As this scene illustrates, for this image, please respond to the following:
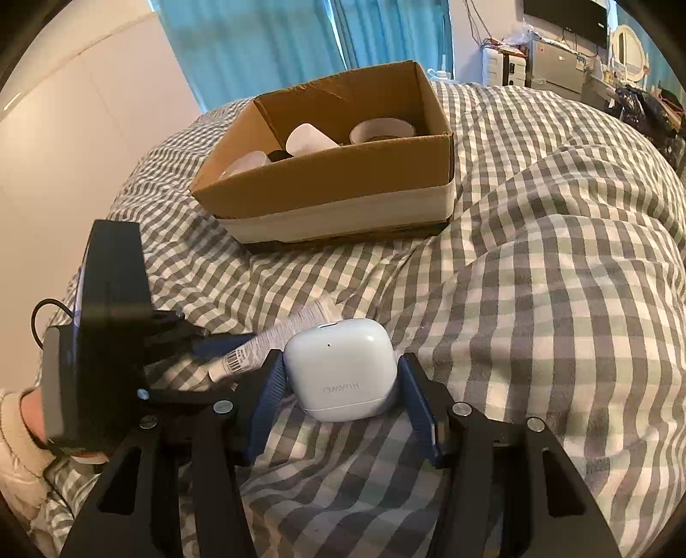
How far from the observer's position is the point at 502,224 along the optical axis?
0.561 feet

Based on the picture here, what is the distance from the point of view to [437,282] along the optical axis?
18.3cm

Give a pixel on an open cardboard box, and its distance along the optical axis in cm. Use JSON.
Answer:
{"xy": [335, 185], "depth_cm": 18.3}

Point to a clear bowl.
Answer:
(247, 165)

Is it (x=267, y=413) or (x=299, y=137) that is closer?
(x=267, y=413)

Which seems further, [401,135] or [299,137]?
[401,135]

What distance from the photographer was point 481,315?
12.0 centimetres

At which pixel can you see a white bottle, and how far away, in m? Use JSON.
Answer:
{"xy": [309, 140], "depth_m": 0.197}

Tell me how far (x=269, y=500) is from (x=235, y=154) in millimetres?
307

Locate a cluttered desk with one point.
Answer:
(597, 94)

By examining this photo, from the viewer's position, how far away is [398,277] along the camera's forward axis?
0.693 ft

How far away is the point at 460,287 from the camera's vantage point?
14.7 centimetres

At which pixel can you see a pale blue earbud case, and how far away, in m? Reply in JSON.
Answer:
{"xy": [341, 371], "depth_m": 0.105}

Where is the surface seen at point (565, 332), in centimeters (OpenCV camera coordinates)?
(9.1, 1.8, 7.9)

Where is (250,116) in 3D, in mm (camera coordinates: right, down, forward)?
(-118, -218, 269)

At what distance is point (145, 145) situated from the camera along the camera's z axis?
0.580 metres

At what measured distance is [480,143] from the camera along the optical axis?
257 millimetres

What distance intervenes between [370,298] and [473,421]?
143 millimetres

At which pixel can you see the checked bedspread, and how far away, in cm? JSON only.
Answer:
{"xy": [536, 279], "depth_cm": 11.1}

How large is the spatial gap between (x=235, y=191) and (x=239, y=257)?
93 mm

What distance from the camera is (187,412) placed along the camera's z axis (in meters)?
0.122

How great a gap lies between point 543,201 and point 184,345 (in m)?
0.283
